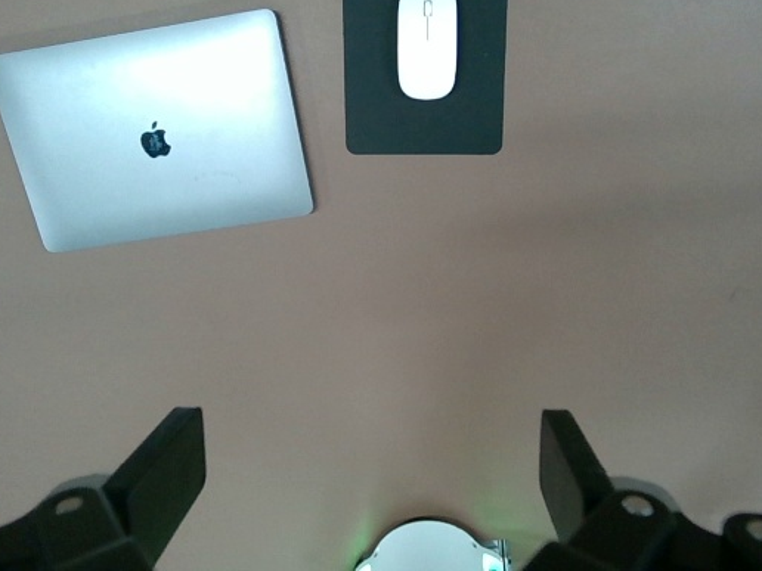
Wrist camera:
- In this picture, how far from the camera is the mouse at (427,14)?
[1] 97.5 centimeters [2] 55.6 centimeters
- 2
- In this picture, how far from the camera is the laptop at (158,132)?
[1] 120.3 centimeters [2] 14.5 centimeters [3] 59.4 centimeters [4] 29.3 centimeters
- 3
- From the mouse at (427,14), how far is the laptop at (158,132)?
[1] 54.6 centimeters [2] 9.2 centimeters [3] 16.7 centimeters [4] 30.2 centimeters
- 4
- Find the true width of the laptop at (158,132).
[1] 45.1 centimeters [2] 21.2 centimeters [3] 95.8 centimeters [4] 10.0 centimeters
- 2
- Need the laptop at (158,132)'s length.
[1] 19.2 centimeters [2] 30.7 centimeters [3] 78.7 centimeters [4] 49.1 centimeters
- 2
